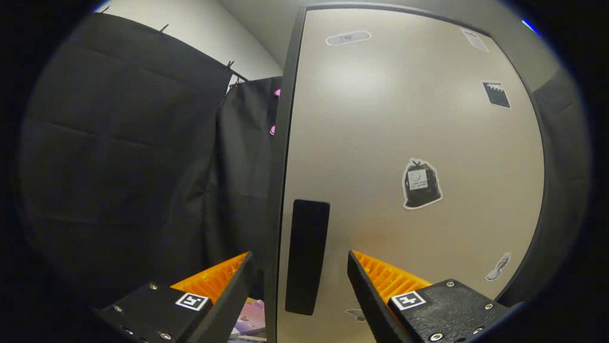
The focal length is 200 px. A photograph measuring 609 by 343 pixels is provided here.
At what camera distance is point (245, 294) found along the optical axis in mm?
110

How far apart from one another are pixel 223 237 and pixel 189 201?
216 mm

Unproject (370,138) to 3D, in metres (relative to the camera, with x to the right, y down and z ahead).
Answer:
(0.063, -0.036, 0.173)

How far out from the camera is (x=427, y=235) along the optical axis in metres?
0.147

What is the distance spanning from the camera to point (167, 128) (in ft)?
1.972

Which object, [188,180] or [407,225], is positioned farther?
[188,180]

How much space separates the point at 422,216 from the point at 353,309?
13.6 centimetres

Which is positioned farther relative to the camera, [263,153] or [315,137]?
[263,153]

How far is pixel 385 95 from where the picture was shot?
173 mm

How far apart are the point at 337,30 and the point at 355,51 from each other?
6.0 cm

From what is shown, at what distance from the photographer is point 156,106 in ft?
1.798

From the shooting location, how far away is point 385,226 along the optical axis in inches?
6.28

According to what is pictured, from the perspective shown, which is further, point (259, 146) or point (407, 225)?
point (259, 146)

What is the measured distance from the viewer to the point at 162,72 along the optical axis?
1.812 ft

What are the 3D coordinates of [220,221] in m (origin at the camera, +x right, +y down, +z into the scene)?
(-0.346, 0.239, 0.713)

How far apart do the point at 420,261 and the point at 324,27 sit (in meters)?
0.356

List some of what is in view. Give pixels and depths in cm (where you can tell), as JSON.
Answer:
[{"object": "tall pale cabinet door", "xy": [414, 128], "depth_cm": 16.2}, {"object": "black vertical handle", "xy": [307, 256]}]

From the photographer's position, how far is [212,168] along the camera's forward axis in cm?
80.4
